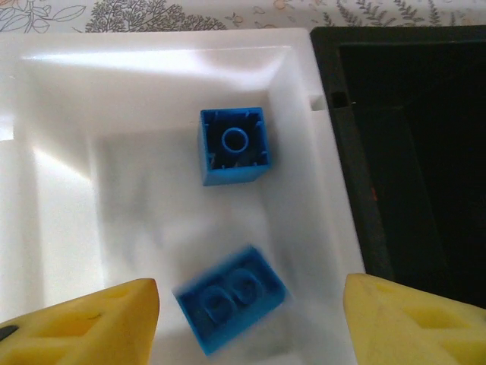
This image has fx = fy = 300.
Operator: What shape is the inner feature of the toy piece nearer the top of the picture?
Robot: It is a round, hollow tube.
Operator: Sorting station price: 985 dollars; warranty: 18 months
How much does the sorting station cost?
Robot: 985 dollars
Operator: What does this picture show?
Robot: Two blue toy bricks lie upside down in a white tray beside a black container, with yellow gripper fingers at the lower edges.
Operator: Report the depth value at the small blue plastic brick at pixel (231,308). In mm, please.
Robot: roughly 148 mm
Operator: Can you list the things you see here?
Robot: Blue toy bricks, white tray, black container, patterned cloth, yellow gripper fingers
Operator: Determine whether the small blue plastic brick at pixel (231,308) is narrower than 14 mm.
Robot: no
